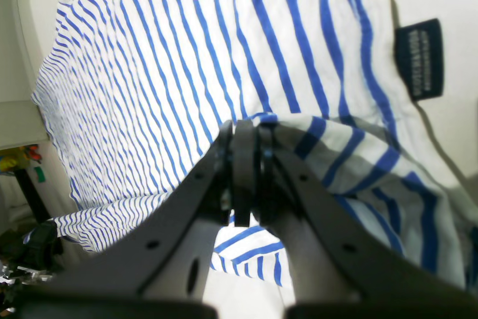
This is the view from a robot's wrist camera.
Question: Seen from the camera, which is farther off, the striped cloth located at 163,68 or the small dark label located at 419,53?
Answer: the striped cloth

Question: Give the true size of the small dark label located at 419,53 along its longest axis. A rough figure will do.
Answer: 3 centimetres

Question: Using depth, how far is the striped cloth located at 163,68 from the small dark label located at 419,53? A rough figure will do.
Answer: 19 centimetres

